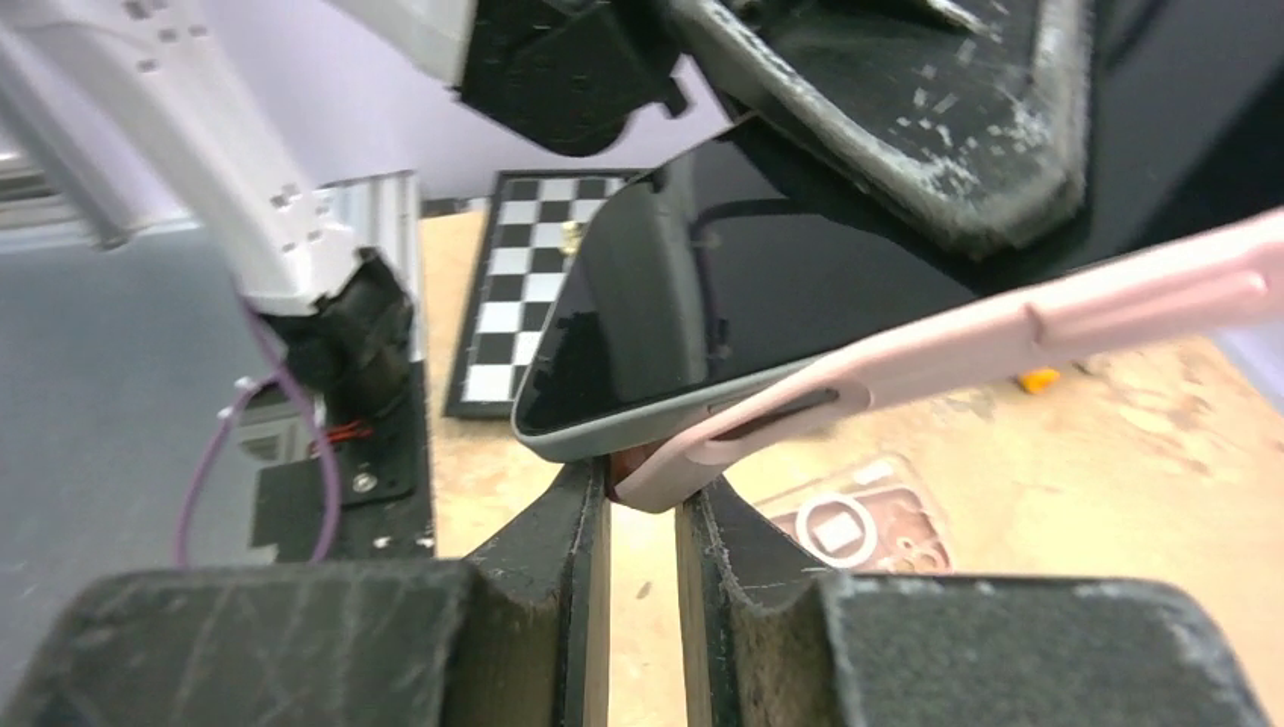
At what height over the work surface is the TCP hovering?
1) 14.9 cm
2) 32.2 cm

2

